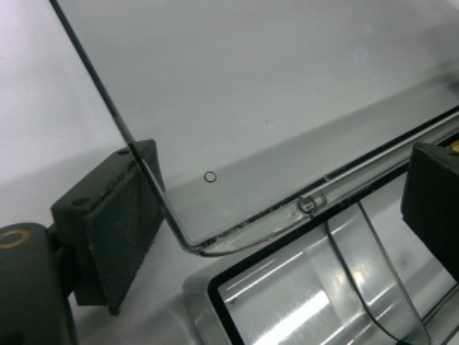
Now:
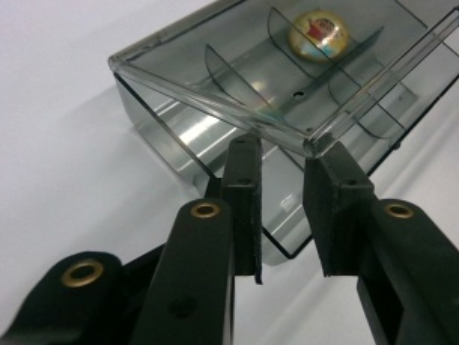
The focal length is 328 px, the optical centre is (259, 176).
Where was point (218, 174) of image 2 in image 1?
out of view
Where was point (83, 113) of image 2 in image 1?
hidden
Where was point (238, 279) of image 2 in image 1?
out of view
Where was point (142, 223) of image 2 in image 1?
out of view
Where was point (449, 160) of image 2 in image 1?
out of view
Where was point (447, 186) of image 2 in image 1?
out of view
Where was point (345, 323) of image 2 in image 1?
out of view
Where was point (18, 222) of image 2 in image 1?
out of view
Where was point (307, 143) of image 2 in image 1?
moved
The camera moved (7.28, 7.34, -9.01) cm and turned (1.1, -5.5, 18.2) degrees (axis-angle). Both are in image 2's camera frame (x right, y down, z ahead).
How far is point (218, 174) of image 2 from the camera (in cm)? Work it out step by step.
In image 1: out of view, so can't triangulate
Estimated depth ≈ 19.3 cm
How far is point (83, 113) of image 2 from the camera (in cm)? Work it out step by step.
In image 1: hidden, so can't triangulate
Estimated depth ≈ 19.4 cm
